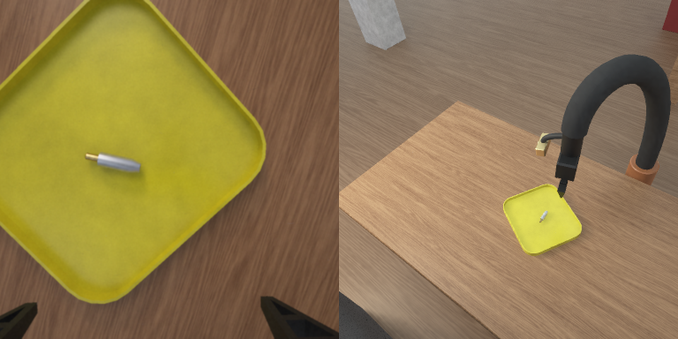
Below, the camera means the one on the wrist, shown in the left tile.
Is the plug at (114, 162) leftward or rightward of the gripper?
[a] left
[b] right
a
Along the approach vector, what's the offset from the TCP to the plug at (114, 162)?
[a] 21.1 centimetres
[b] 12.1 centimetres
b
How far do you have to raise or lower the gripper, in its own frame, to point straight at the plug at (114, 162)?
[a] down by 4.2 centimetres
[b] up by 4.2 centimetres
b
